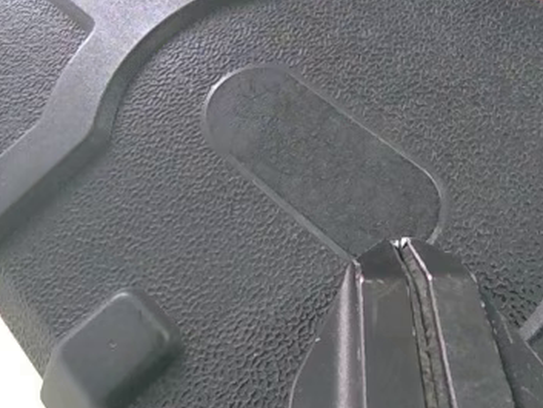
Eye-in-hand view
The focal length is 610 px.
Distance of the point at (102, 397) from the lens? Roughly is fine. Write numbers in words. -> twelve centimetres
Distance of the point at (66, 123) from the lens? Roughly is fine. Write numbers in words. -> fifteen centimetres
Distance of the point at (65, 321) from the lens? Roughly is fine. Write numbers in words. -> thirteen centimetres
Distance of the point at (2, 202) from the lens? Roughly is fine. Write numbers in words. -> fourteen centimetres
Distance of the point at (391, 133) from the lens? Roughly is fine. Write numbers in words. -> thirteen centimetres
Distance of the point at (429, 179) from the lens? Roughly is fine. Write numbers in words. -> twelve centimetres
